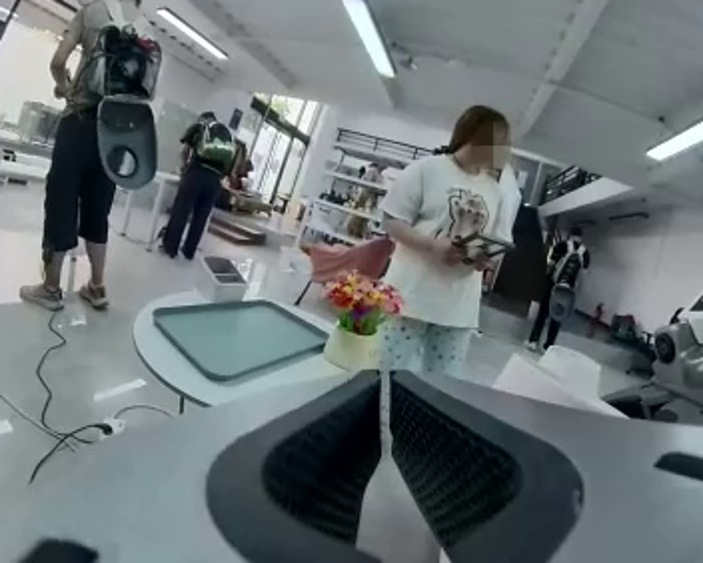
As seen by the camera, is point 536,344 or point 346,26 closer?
point 346,26

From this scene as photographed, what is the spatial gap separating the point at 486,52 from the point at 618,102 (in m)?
1.416

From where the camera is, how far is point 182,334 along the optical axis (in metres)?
0.532

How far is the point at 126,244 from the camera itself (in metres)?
2.660

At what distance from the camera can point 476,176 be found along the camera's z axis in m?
1.000

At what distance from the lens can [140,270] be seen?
7.550ft

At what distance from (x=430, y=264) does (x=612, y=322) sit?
17.980ft

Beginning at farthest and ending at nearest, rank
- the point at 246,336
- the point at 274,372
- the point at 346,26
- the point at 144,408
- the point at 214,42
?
the point at 214,42 > the point at 346,26 > the point at 144,408 > the point at 246,336 > the point at 274,372

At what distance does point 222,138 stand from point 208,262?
2.447 metres

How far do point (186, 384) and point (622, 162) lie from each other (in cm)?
494.5

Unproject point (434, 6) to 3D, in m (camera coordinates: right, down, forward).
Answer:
(0.643, -2.249, 1.803)

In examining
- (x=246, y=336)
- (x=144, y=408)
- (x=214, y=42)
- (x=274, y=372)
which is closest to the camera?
(x=274, y=372)

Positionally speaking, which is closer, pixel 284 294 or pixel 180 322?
pixel 180 322

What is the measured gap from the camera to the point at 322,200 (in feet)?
12.867

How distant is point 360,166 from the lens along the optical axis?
13.203ft

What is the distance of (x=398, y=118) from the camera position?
13.977 ft

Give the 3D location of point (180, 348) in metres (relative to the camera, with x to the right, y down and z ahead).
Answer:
(-0.282, 0.117, 0.481)

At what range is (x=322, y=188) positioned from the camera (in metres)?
4.069

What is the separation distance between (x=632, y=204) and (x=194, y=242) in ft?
21.055

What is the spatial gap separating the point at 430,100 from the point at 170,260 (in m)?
3.751

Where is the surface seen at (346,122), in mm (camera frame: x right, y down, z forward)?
(-124, -2588, 4522)

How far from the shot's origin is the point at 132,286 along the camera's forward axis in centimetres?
202.0
